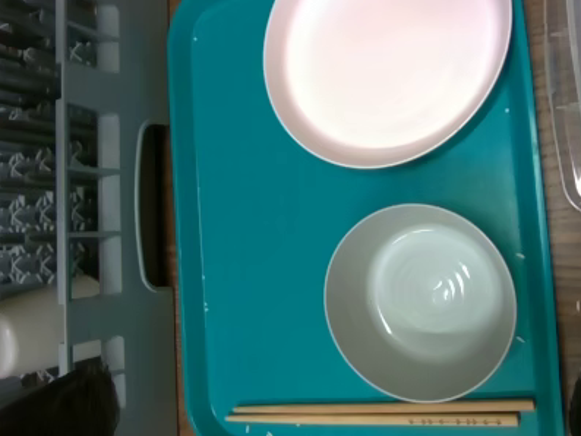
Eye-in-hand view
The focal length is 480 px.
Input: After going 40 cm forward, am I still short of the white cup at column 15, row 334?
Output: No
Input: Please tell me if, in the camera image, the end effector must shift up or down to be aimed at the round pale plate at column 390, row 25. Tell me briefly.
Output: Up, in the camera frame.
Input: Is the gripper currently to the right of the white cup at column 15, row 334, so that it must move left?
Output: Yes
Input: How far past the fingertips, in the pointing direction, is the round pale plate at column 390, row 25? Tell me briefly.
Output: 30.2 cm.
Input: Could you work out how far sideways the hand has to go to line up with the round pale plate at column 390, row 25? Tell me briefly.
Output: Roughly 3.4 cm to the right.
